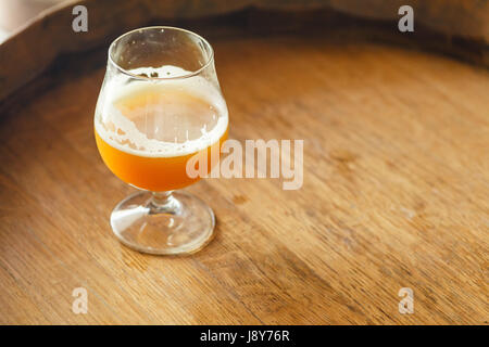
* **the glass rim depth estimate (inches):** 25.0
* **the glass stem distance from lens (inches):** 28.5
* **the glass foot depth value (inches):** 28.1
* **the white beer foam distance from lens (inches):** 25.8
